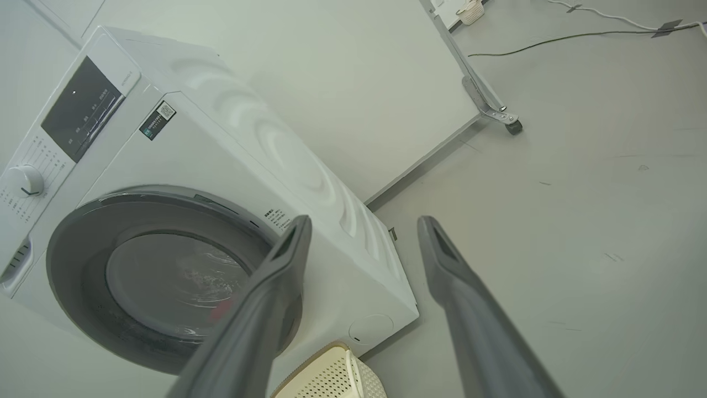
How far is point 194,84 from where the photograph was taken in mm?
494

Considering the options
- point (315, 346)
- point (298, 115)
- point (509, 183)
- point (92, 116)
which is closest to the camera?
point (92, 116)

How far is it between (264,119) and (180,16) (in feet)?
1.58

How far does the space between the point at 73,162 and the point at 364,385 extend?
2.118 feet

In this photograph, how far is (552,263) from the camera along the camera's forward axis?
0.58 meters

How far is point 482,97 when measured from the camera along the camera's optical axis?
106.1cm

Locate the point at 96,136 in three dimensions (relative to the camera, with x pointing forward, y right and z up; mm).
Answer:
(406, -398, 129)

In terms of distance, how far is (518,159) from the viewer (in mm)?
880

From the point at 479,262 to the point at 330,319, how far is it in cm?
41.1

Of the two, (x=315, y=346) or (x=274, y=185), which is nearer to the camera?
(x=274, y=185)

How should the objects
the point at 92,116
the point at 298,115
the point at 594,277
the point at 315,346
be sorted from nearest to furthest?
the point at 92,116 → the point at 594,277 → the point at 315,346 → the point at 298,115

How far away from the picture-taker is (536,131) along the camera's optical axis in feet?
3.00

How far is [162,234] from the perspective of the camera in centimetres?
51.6

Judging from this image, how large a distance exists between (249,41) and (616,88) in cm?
115.2

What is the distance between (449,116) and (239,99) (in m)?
0.80

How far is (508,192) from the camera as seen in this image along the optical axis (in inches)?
32.18

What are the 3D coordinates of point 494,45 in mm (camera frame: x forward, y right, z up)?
(1755, 928, 1151)

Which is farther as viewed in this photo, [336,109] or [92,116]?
[336,109]

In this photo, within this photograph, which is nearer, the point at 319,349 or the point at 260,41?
the point at 319,349

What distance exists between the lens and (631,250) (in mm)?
491

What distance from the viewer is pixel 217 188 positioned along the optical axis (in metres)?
0.47

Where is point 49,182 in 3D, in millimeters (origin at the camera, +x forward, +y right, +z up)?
(432, -512, 62)

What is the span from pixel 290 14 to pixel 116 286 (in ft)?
2.93
